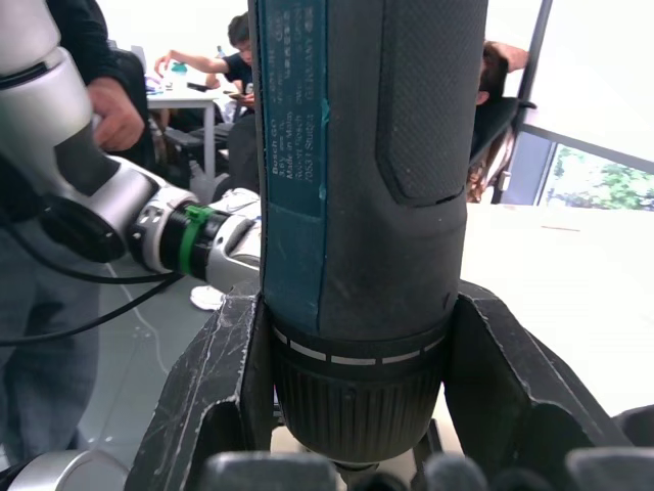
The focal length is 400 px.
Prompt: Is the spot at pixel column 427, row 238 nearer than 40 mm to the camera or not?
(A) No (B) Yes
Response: A

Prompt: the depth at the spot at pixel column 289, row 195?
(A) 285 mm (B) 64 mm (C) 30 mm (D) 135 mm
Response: B

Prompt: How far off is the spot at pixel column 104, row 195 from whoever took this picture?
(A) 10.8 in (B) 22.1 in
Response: A

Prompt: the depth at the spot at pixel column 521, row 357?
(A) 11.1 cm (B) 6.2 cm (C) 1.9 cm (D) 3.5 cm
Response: B

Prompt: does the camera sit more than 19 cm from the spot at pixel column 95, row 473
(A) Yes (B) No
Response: A

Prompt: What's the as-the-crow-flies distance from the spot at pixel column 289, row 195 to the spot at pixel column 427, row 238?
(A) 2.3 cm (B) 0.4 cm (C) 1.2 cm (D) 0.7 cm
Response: A

